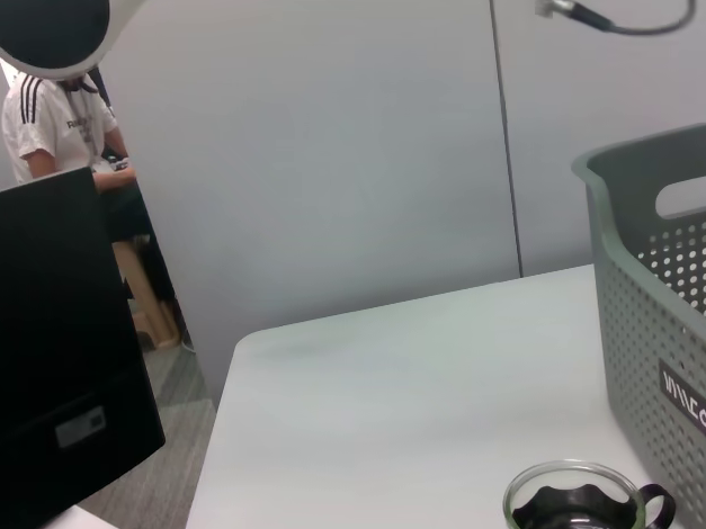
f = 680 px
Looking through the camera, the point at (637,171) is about 47.8 cm away.
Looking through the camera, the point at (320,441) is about 54.4 cm away.
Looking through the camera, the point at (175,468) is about 183.1 cm away.
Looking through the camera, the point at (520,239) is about 75.4 cm away.
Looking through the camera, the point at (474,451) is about 49.3 cm away.
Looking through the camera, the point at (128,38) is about 66.3 cm away.
